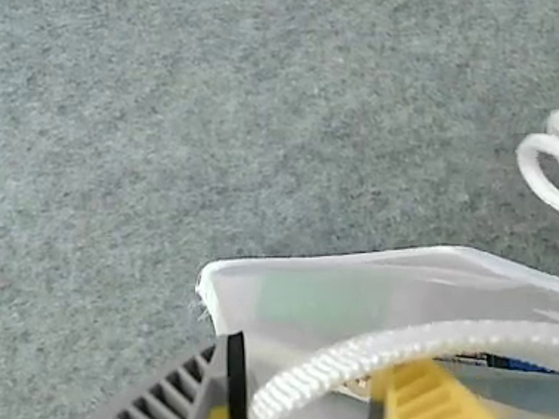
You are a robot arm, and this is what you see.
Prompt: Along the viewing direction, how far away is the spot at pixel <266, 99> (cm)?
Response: About 36.2 centimeters.

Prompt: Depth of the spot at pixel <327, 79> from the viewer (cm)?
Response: About 36.4 centimeters.

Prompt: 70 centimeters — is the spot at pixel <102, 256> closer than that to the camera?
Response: Yes.

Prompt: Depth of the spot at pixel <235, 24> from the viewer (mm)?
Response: About 386 millimeters.

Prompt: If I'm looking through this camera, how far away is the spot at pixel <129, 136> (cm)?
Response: About 35.9 centimeters.

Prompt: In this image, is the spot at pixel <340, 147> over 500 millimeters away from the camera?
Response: No.

